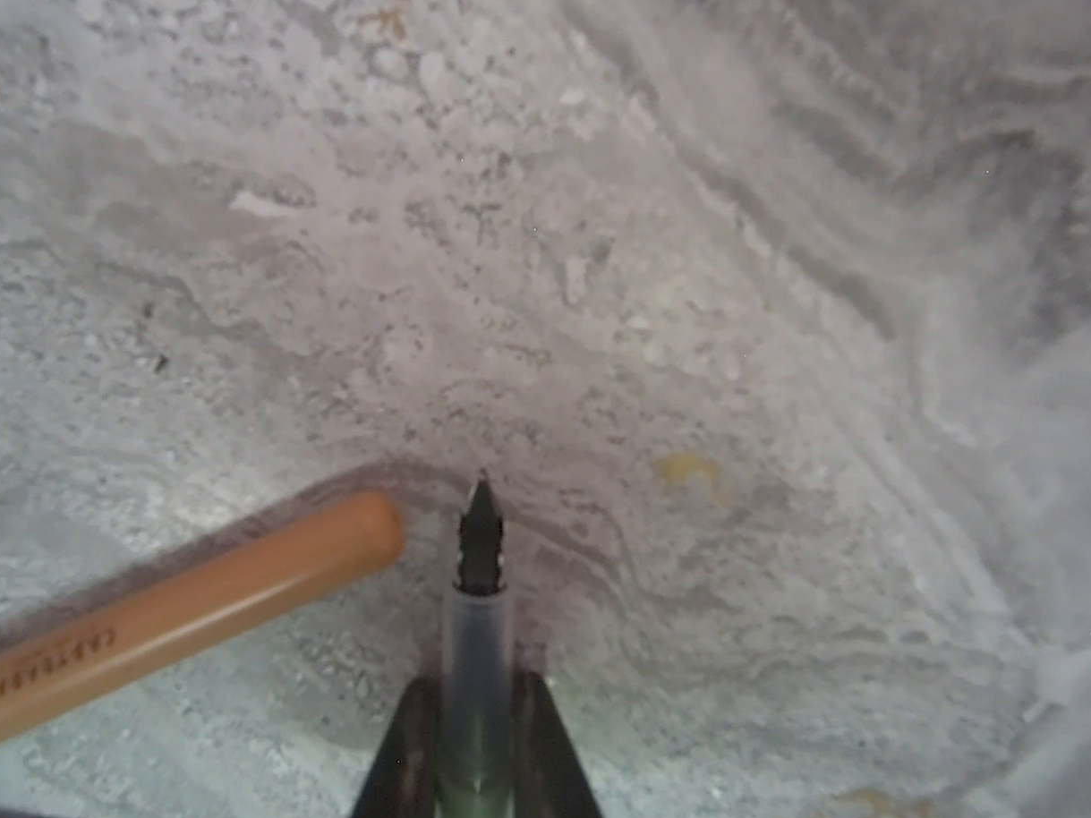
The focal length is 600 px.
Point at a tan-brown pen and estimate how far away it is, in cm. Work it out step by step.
Position in the image: (284, 570)
Edge pixels: (31, 639), (64, 712)
Size in pixels = √((64 − 31)² + (712 − 639)²) = 80 px
Physical size ≈ 1.1 cm
Distance = focal length × physical size ÷ size in pixels = 600 × 1.1 ÷ 80 = 8.2 cm
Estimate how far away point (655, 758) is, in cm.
10.0
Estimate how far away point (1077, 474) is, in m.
0.086
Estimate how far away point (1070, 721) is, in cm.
9.7
